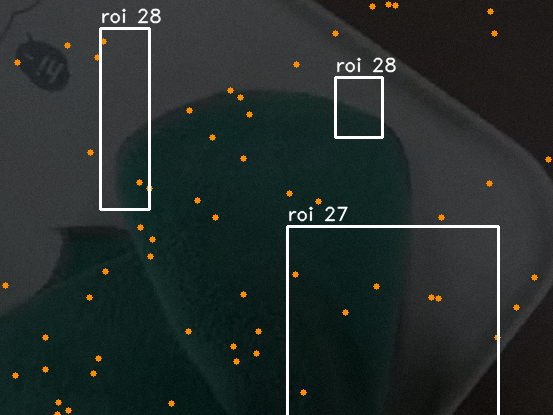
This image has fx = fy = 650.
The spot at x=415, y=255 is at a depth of 0.208 meters.
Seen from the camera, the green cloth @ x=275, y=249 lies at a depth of 0.168 meters.
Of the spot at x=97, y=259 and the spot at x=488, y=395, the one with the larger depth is the spot at x=97, y=259.
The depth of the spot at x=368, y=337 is 0.173 meters.
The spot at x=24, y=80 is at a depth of 0.270 meters.
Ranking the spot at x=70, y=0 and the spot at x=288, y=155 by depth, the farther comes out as the spot at x=70, y=0.
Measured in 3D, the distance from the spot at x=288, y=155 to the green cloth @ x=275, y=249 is 0.030 meters.
